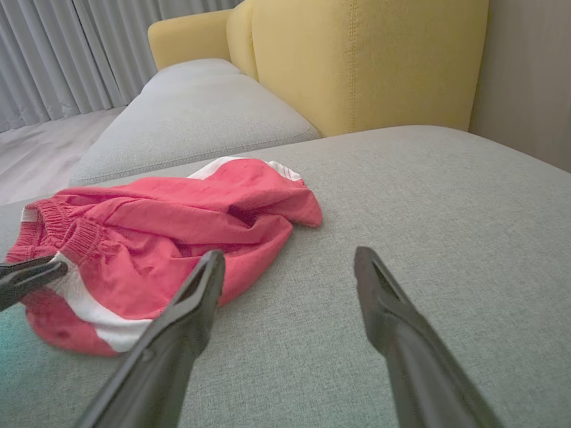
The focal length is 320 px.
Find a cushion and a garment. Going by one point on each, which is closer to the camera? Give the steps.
Cushion: pixel (204, 115), depth ~ 78.1 cm
Garment: pixel (130, 233), depth ~ 25.3 cm
Depths: 25.3 < 78.1
Closer to the camera: garment
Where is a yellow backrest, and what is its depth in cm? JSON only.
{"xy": [363, 41], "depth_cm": 57.6}
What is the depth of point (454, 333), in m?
0.20
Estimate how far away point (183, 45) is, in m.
2.51
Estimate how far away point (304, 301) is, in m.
0.23
